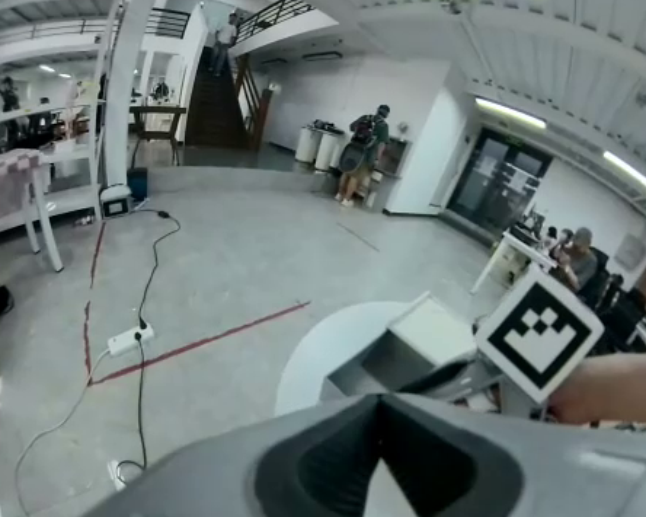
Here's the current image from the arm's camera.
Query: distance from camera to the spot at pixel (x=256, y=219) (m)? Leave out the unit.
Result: 2.31
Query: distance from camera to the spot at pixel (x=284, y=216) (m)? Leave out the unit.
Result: 2.54
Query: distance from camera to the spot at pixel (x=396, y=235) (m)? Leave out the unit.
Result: 2.98
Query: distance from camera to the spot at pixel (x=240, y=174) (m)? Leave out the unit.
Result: 2.93
